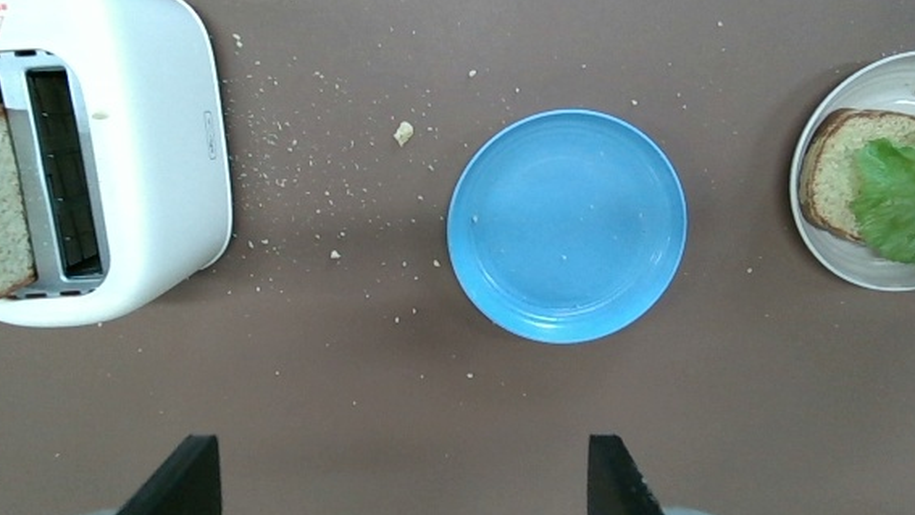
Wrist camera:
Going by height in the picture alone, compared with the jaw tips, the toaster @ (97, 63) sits higher.
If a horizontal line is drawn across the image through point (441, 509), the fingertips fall above it.
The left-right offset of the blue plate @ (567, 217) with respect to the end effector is 11 centimetres to the right.
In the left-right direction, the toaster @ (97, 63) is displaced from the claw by 19 centimetres to the left.
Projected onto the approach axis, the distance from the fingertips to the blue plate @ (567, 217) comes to 37 centimetres.
